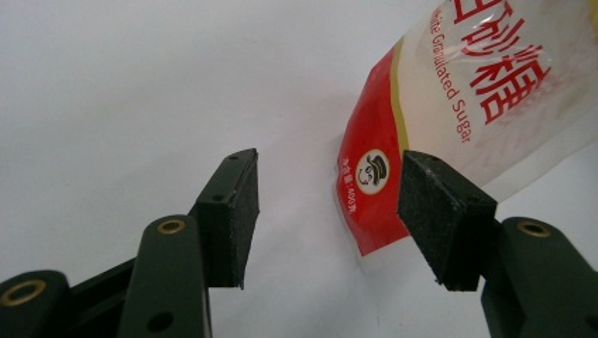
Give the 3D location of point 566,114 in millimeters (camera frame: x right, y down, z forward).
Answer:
(74, -15, 84)

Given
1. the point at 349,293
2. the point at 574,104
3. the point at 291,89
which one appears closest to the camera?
the point at 574,104

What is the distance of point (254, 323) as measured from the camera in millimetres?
142

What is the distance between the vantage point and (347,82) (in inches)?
9.08

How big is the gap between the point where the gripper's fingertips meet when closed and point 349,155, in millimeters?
59

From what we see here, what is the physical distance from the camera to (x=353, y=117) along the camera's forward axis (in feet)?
0.57

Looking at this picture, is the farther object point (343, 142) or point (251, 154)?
point (343, 142)

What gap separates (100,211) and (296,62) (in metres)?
0.16

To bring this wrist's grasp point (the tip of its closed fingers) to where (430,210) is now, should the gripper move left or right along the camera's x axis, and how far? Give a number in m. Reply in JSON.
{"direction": "right", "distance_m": 0.026}

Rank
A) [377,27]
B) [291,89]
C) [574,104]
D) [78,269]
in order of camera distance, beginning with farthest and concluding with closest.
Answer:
[377,27], [291,89], [78,269], [574,104]

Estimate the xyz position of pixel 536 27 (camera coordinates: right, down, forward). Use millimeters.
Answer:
(77, -46, 99)

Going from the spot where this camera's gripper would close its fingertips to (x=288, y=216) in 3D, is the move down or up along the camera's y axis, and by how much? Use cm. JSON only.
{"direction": "down", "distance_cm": 2.4}

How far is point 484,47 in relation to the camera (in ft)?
0.37

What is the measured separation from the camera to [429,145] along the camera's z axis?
125mm

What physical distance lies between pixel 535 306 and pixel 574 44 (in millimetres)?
79

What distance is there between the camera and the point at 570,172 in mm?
253

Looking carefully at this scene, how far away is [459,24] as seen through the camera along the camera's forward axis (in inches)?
4.99

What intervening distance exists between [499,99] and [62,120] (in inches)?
7.97

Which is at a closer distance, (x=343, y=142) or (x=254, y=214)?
(x=254, y=214)

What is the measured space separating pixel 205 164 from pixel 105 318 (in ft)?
0.37

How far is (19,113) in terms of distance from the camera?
15.7 cm

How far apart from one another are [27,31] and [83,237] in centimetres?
13.4

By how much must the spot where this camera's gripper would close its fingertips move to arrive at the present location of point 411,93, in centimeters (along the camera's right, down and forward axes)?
(4.0, -3.6, 2.5)

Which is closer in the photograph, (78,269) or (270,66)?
(78,269)

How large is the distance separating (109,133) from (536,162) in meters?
0.19

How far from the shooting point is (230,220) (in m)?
0.07

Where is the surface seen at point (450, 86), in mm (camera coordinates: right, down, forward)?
(60, -33, 120)
